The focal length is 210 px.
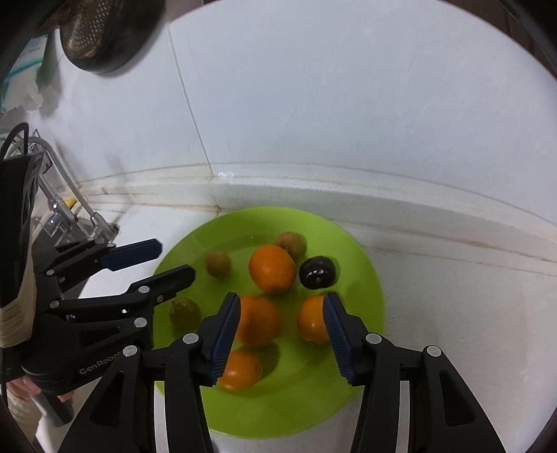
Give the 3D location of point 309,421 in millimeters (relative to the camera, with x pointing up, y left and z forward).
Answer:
(-118, -18, 101)

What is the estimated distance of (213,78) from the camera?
152mm

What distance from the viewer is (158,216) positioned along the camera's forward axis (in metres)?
0.290

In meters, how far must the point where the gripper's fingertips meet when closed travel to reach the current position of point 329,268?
0.053

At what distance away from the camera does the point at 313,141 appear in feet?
0.607

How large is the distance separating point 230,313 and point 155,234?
0.757 feet

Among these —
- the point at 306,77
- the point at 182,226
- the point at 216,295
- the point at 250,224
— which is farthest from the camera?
the point at 182,226

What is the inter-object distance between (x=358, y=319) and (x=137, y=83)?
1.014 ft

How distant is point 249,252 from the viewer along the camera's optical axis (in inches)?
8.46

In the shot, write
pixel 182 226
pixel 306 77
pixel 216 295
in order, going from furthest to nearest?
pixel 182 226 → pixel 216 295 → pixel 306 77

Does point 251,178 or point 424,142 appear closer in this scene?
point 424,142

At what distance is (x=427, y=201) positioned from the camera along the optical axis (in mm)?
179

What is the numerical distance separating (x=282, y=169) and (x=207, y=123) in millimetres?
97

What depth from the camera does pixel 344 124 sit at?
6.39 inches

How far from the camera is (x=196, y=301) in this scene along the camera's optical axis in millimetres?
185

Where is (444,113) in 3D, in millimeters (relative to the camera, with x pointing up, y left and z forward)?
(106, -137, 118)

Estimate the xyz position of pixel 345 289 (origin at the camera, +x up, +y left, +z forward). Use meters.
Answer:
(-0.041, -0.052, 0.168)

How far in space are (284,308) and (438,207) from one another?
183 millimetres

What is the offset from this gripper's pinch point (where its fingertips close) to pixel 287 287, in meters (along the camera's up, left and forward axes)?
(-0.001, -0.003, 0.036)

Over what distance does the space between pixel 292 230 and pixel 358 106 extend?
0.135m

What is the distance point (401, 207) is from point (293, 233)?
0.375ft

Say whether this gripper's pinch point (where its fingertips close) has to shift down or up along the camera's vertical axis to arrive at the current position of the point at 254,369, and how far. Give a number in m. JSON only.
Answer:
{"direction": "down", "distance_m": 0.049}

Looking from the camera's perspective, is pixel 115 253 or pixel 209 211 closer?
pixel 115 253

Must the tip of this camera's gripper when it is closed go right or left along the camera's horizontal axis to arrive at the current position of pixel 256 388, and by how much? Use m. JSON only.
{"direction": "left", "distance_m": 0.020}

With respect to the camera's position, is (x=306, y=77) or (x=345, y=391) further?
(x=306, y=77)

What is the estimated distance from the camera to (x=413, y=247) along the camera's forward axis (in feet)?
0.653

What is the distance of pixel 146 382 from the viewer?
55 mm
